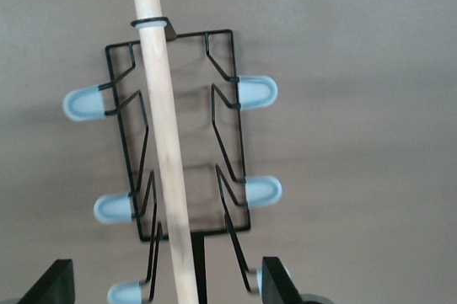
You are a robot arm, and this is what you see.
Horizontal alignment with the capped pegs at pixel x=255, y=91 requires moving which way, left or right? Right.
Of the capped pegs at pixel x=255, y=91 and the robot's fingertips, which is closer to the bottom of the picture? The robot's fingertips.
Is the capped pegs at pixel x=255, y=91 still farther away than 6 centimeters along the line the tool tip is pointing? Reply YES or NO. NO
